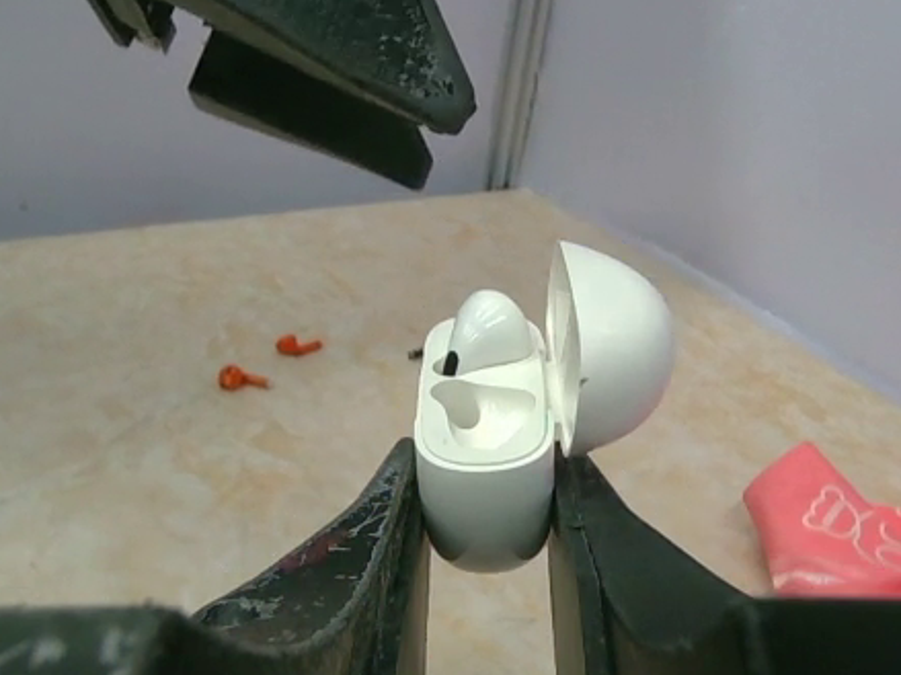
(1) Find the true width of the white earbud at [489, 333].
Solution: ~1.3cm
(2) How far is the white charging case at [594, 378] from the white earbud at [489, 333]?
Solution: ~2.6cm
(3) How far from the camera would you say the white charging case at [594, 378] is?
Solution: ~11.1cm
